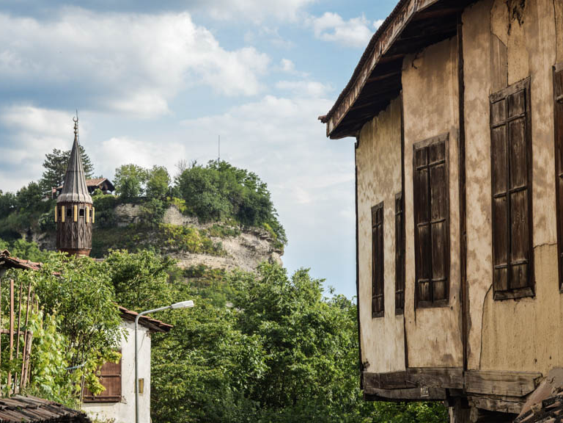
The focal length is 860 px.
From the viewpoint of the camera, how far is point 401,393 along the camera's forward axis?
33.6 feet

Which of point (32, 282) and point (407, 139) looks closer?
point (407, 139)

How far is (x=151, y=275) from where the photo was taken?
40.1 metres

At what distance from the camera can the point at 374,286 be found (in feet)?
39.5

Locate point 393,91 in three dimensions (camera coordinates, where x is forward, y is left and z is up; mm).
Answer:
(11383, -1487, 1594)

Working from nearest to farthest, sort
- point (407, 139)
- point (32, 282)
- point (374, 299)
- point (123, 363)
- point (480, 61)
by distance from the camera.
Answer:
point (480, 61)
point (407, 139)
point (374, 299)
point (32, 282)
point (123, 363)

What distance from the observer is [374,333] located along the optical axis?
464 inches

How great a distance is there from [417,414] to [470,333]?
16.4 meters

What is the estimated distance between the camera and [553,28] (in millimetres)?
7089

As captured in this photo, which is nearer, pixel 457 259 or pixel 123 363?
pixel 457 259

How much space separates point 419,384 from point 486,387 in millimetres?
1509

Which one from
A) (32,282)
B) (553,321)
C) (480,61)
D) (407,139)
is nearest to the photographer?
(553,321)

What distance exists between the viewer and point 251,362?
3710cm

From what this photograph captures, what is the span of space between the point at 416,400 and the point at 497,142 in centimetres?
350

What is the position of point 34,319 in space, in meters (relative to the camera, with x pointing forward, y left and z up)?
(13.42, 3.86, -1.69)

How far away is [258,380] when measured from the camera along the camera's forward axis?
39600 mm

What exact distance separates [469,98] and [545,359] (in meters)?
2.71

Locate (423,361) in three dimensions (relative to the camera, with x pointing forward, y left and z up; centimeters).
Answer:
(923, -153, -162)

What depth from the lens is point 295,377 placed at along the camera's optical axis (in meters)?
38.3

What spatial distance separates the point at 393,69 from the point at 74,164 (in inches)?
2249

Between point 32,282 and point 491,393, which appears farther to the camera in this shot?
point 32,282

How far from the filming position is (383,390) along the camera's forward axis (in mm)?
11133

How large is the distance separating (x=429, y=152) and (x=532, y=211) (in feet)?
7.30
